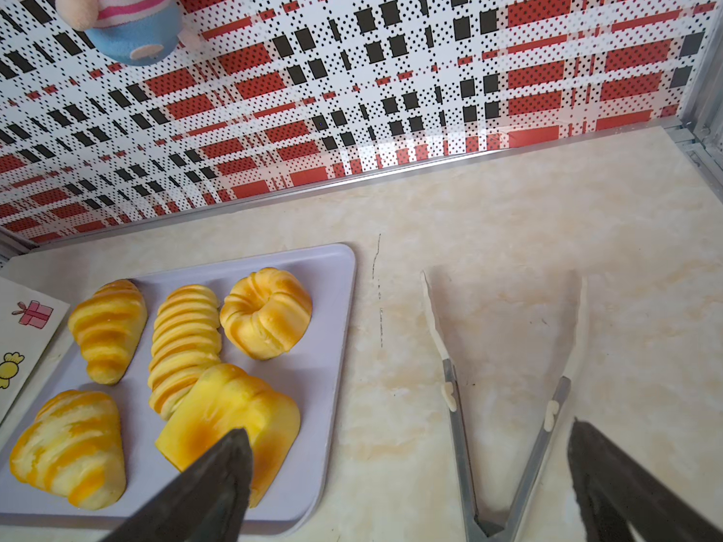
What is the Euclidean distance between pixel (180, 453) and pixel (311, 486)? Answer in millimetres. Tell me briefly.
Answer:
Looks like 106 mm.
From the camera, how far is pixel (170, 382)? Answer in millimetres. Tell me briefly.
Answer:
The depth is 348 mm.
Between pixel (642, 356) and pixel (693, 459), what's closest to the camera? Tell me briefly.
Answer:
The nearer one is pixel (693, 459).
